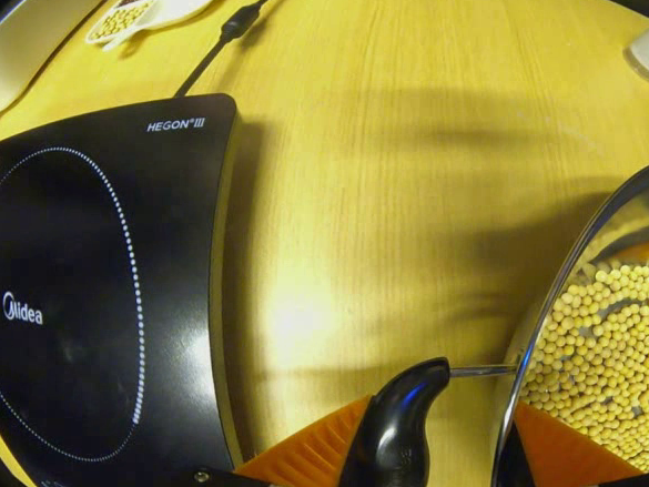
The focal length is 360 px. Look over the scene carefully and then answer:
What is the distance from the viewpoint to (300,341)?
16.9cm

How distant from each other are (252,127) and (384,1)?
0.149 meters

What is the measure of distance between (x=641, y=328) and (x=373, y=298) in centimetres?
16.4

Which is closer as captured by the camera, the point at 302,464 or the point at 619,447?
the point at 302,464

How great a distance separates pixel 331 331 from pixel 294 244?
51 mm

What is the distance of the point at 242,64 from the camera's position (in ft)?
0.652

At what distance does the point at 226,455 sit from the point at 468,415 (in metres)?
0.124

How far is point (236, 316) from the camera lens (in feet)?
0.568

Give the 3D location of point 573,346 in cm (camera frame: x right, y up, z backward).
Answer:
(12.9, -6.5, -14.7)

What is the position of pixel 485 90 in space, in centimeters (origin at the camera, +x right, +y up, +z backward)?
(9.3, 11.2, -18.7)

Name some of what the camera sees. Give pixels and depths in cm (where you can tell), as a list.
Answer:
- desk (393,183): 17.9 cm
- cooktop (82,294)

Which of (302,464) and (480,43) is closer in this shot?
(302,464)

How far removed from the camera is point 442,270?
0.169 m

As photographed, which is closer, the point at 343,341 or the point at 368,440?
the point at 368,440

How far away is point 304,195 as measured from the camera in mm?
181

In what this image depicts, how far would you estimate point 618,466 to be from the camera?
52 mm

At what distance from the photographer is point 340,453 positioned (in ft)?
0.304

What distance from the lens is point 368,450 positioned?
95mm
